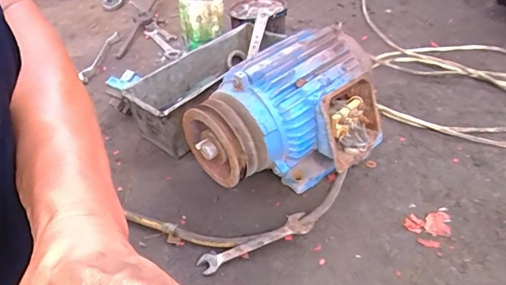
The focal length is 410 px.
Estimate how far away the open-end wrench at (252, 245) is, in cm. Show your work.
Edges: (203, 271), (314, 223)
Physical size across the view: about 15.8 cm
Size in the image = sqrt((314 - 203)^2 + (271 - 223)^2) = 121 px
Depth = focal length * physical size / size in the image = 410 * 15.8 / 121 = 53.5 cm
